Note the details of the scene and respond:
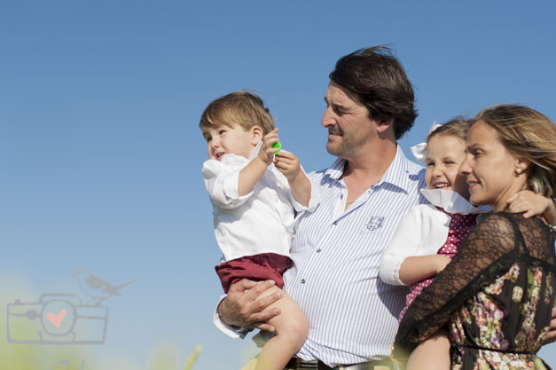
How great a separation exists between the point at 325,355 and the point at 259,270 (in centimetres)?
73

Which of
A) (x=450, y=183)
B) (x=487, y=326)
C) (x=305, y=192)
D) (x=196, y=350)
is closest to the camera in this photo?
(x=196, y=350)

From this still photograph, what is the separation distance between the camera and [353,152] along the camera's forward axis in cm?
529

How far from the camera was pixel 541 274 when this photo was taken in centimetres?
329

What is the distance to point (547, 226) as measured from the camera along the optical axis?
3439 millimetres

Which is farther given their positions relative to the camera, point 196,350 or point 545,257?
point 545,257

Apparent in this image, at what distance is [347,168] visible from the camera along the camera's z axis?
553 centimetres

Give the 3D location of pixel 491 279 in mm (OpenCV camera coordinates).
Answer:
(990, 436, 3188)

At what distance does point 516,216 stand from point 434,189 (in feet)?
3.00

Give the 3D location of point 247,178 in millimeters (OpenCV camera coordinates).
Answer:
(-199, -42, 4697)

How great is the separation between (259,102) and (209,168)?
75 centimetres

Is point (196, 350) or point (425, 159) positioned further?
point (425, 159)

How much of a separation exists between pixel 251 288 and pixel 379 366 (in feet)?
3.25

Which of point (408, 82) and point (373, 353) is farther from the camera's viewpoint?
point (408, 82)

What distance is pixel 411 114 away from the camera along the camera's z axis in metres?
5.75

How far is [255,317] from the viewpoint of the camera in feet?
15.3

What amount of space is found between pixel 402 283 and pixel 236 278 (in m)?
1.38

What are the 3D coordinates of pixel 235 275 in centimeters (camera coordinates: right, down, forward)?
(-29, 62, 482)

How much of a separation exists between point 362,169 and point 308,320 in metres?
1.30

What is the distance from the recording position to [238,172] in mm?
4767

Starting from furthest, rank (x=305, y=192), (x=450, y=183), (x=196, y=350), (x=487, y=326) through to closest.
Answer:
(x=305, y=192)
(x=450, y=183)
(x=487, y=326)
(x=196, y=350)

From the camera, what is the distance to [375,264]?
4.61 meters

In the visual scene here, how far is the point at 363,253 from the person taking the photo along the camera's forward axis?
465cm
